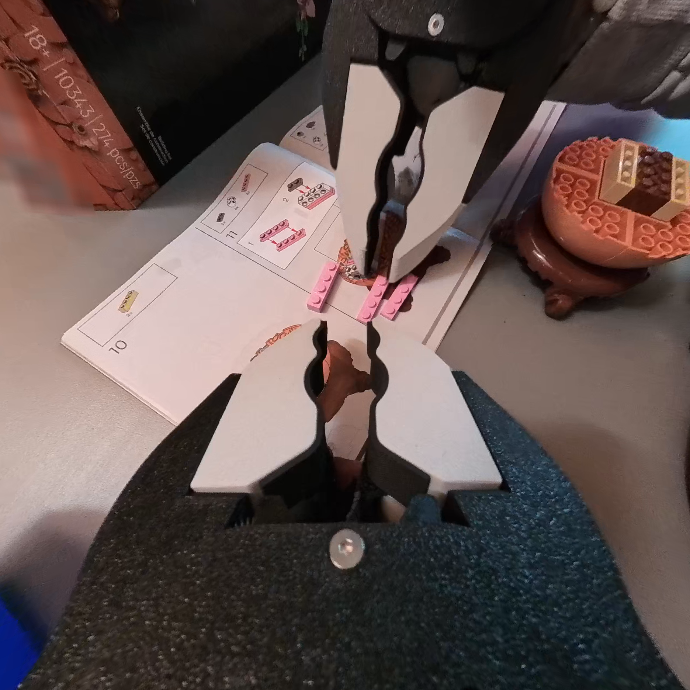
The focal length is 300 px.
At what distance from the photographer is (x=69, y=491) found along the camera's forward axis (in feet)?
0.446

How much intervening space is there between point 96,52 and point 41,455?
19.7 cm

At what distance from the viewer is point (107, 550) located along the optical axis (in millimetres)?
54

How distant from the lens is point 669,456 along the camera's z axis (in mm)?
151

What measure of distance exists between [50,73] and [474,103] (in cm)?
19.0

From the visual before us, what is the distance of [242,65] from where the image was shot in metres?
0.217

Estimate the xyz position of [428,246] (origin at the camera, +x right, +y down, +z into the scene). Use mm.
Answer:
(44, -51, 154)

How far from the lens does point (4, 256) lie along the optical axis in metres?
0.182

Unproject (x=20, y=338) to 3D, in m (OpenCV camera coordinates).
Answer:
(-0.176, -0.004, 0.163)

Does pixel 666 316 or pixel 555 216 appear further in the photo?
pixel 666 316

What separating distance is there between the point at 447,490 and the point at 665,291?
23.5 cm

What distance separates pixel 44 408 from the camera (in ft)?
0.490

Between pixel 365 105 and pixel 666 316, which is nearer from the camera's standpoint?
pixel 365 105

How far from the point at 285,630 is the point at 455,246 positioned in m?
0.196

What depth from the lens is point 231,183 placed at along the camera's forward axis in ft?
0.678

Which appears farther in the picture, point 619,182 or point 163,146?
point 163,146

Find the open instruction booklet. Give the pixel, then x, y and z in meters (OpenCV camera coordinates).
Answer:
(192, 295), at (-0.090, -0.030, 0.177)

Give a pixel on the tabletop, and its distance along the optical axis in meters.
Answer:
(548, 429), 0.154 meters

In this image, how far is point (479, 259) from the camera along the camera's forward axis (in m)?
0.185
